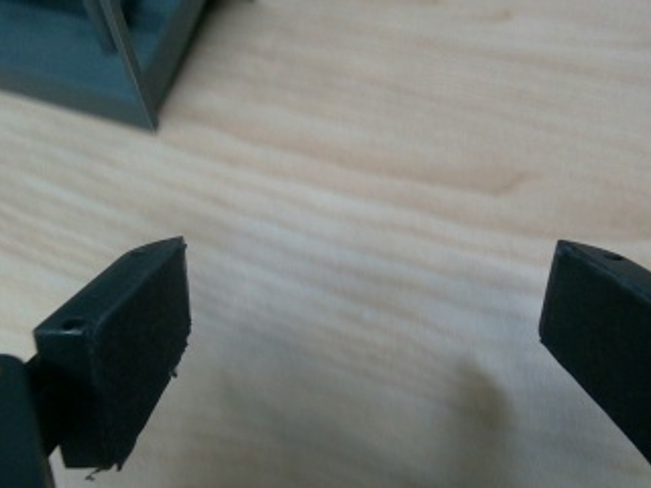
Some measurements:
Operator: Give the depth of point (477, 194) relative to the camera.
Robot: 0.145 m
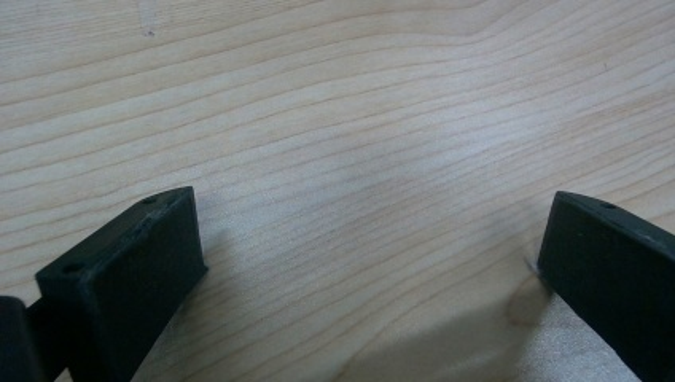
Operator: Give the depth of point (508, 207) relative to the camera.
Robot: 0.107 m
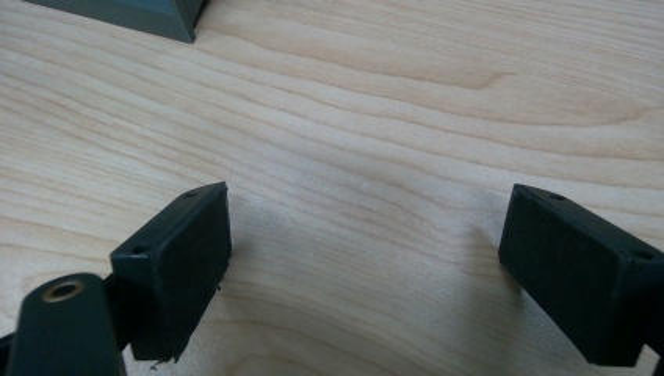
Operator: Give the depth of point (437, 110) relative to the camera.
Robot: 0.127 m
